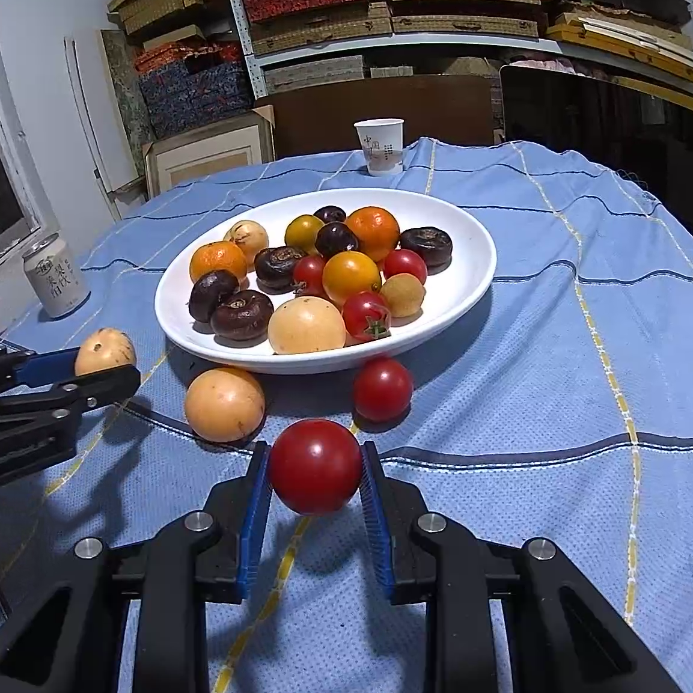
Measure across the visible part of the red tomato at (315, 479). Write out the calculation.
Actual size: about 3.1 cm
Endpoints: (315, 418), (315, 515)
Size in the image = 515 - 418 = 97 px
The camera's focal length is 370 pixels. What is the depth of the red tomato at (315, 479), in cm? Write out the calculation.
Depth = focal length * actual size / size in the image = 370 * 3.1 / 97 = 11.8 cm
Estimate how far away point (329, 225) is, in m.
0.248
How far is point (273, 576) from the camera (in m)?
0.133
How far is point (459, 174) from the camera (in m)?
0.463
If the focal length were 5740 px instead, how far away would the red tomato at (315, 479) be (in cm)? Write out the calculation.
Depth = focal length * actual size / size in the image = 5740 * 3.1 / 97 = 183.4 cm
